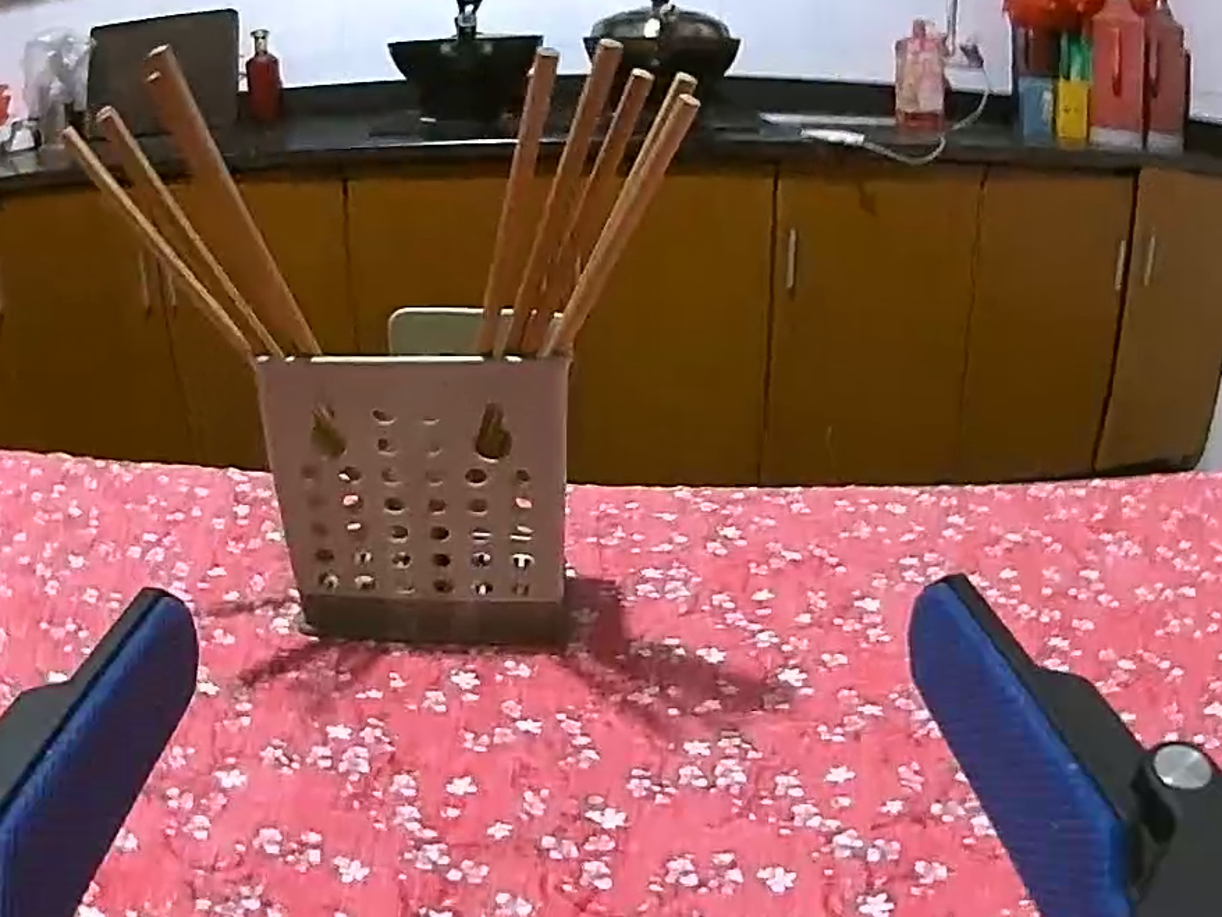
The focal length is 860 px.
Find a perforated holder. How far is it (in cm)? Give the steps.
Pixel: (421, 472)
Edge pixels: (280, 500), (564, 500)
Apparent size = 564 - 280 = 284 px
Actual size ≈ 12.6 cm
Depth = focal length · actual size / apparent size = 860 · 12.6 / 284 = 38.2 cm
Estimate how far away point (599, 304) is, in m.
1.534
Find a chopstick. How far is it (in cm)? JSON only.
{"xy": [259, 272], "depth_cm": 32.0}
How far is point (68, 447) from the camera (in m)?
1.623
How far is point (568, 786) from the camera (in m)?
0.297
